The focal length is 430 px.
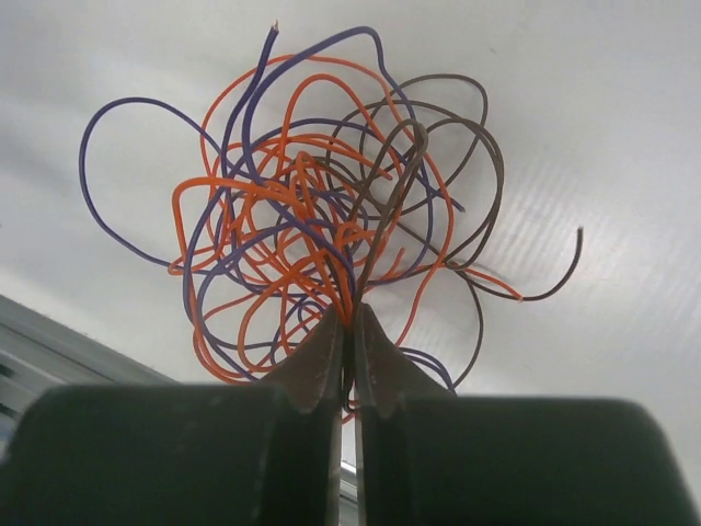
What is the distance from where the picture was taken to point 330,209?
8.00 inches

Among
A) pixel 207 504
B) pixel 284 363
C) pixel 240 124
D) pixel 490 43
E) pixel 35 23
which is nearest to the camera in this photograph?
pixel 207 504

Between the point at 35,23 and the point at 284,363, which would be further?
the point at 35,23

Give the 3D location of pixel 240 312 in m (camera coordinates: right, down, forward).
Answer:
(-0.063, 0.025, 0.243)

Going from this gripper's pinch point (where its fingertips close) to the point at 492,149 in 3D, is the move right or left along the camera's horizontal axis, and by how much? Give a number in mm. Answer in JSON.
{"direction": "right", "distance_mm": 67}

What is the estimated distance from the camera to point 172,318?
0.25 m

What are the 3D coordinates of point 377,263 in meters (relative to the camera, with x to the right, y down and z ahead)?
(0.013, -0.003, 0.219)

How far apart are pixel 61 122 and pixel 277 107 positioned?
0.447 feet

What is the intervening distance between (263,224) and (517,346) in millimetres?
145

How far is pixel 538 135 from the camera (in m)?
0.19

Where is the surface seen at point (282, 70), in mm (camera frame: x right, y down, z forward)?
(-35, -98, 211)

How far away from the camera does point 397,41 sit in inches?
7.85

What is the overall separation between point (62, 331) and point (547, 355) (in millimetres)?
292

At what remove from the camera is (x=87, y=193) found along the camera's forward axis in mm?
252

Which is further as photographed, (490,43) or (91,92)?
(91,92)

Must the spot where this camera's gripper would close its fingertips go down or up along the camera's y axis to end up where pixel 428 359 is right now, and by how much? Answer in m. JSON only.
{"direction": "down", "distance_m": 0.030}

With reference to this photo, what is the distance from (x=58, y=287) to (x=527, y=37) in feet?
0.98

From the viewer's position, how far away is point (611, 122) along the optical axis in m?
0.18

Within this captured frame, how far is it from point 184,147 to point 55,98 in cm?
8.9

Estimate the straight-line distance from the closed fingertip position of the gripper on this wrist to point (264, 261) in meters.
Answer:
0.07

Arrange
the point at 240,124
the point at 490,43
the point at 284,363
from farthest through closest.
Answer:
the point at 240,124, the point at 490,43, the point at 284,363

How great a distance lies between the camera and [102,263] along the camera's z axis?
0.851ft

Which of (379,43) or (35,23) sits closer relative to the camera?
(379,43)

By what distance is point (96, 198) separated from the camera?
252 millimetres

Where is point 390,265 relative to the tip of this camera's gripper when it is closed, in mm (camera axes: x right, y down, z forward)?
(21, -19, 68)

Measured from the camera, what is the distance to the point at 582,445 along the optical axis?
0.102ft

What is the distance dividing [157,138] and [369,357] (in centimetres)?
20.2
